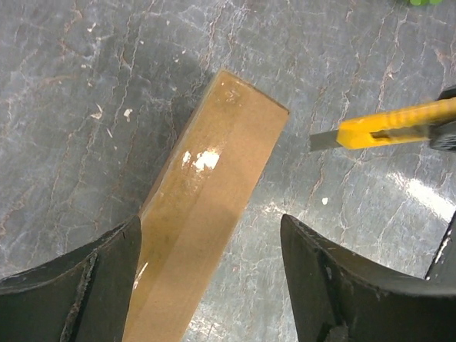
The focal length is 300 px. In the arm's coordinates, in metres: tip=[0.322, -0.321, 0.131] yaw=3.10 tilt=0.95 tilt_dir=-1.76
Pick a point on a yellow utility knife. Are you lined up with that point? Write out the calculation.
Yellow utility knife: at (431, 121)
Going straight down, the gripper lands at: (201, 221)
Gap right in the image ≈ 0.091 m
Gap up in the image ≈ 0.046 m
Image right, in the arm's axes = (cos(yaw), sin(yaw)) = (cos(3.10), sin(3.10)) = (-0.999, 0.042)
Image up, in the arm's axes = (-sin(yaw), cos(yaw)) = (-0.042, -0.999)
Move = gap right × image right + gap up × image up = 0.091 × (-0.999, 0.042) + 0.046 × (-0.042, -0.999) = (-0.093, -0.042) m
Goal = tip + move = (0.322, -0.321) + (-0.093, -0.042) = (0.229, -0.363) m
Length of the move = √((-0.093)² + (-0.042)²) = 0.102 m
Lined up (within 0.02 m)? 0.102 ≥ 0.02, so no
